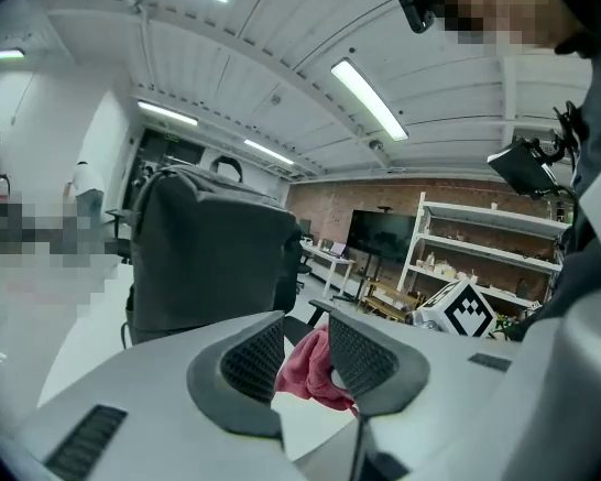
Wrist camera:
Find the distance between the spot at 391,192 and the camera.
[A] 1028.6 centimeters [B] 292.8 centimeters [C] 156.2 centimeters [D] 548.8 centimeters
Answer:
B
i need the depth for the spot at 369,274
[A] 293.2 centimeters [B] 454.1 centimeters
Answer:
A
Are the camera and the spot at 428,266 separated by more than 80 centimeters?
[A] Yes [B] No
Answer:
A
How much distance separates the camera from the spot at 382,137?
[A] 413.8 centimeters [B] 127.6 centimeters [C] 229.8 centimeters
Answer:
C
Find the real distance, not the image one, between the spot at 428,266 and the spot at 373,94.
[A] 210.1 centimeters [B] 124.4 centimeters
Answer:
A
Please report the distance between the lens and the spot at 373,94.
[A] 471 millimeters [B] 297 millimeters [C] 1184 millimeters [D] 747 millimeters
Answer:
C
